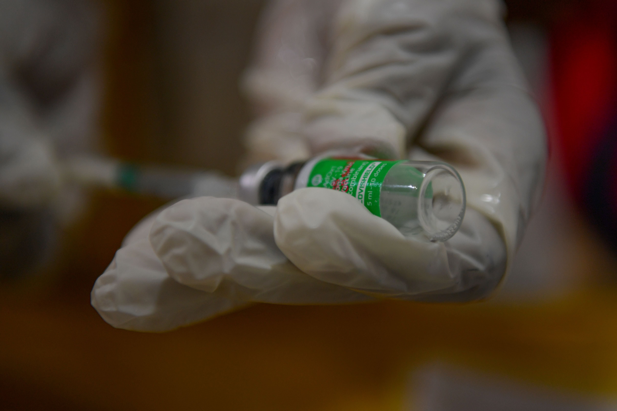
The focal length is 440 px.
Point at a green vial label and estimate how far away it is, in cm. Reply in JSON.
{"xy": [353, 178], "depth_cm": 10.4}
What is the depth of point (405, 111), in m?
0.144
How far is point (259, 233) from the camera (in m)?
0.098
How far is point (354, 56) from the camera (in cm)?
14.8
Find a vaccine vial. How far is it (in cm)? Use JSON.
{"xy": [374, 189], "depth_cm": 10.0}
